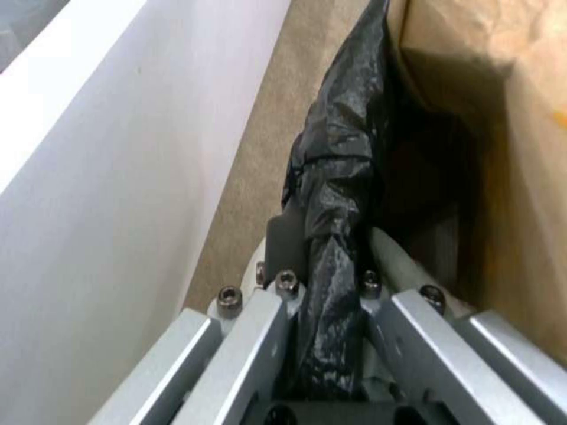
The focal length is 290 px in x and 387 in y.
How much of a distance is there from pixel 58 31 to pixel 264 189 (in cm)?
49.2

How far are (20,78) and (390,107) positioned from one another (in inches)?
5.89

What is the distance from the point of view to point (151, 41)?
0.173 meters

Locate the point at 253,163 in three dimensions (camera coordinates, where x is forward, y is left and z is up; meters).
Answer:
(0.636, 0.064, 0.080)

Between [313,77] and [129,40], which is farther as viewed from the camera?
[313,77]

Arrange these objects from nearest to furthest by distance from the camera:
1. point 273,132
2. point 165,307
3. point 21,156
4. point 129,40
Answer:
point 21,156 → point 129,40 → point 165,307 → point 273,132

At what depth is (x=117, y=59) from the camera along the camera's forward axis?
0.148 m

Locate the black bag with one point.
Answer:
(334, 236)

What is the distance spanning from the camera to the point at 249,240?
569 mm

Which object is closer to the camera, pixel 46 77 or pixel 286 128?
pixel 46 77

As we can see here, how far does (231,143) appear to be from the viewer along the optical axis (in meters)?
0.568

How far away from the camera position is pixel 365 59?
0.112 metres

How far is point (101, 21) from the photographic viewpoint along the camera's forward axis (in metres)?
0.139

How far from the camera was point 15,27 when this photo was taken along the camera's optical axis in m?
0.454

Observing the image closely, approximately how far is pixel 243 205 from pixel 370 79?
0.498 meters

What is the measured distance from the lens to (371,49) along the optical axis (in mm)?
112

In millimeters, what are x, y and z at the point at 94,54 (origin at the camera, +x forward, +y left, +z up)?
(134, 87, 55)
